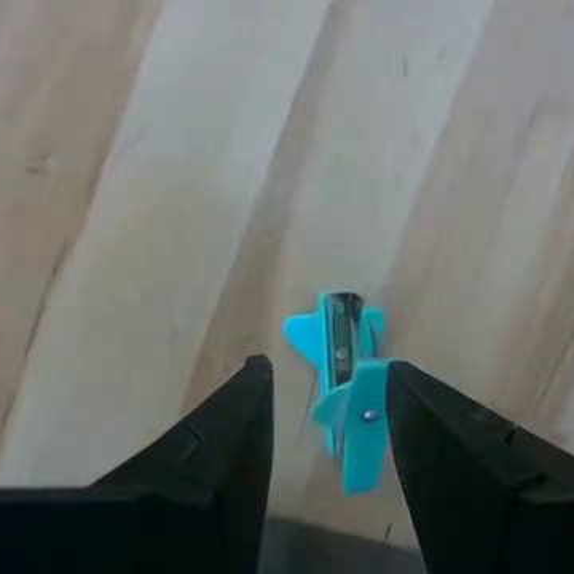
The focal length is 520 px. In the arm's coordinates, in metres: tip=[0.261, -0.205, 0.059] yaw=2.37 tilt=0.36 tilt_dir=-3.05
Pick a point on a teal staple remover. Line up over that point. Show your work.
Teal staple remover: pixel (335, 335)
Going straight down, the gripper lands at: (280, 343)
Gap right in the image ≈ 0.013 m
Gap up in the image ≈ 0.003 m
Image right, in the arm's axes = (cos(yaw), sin(yaw)) = (cos(2.37), sin(2.37)) = (-0.717, 0.697)
Image up, in the arm's axes = (-sin(yaw), cos(yaw)) = (-0.697, -0.717)
Move = gap right × image right + gap up × image up = 0.013 × (-0.717, 0.697) + 0.003 × (-0.697, -0.717) = (-0.011, 0.007) m
New position = tip + move = (0.261, -0.205) + (-0.011, 0.007) = (0.250, -0.198) m
Distance to move = √((-0.011)² + 0.007²) = 0.013 m
Lined up to begin with (within 0.02 m)? 0.013 < 0.02, so yes
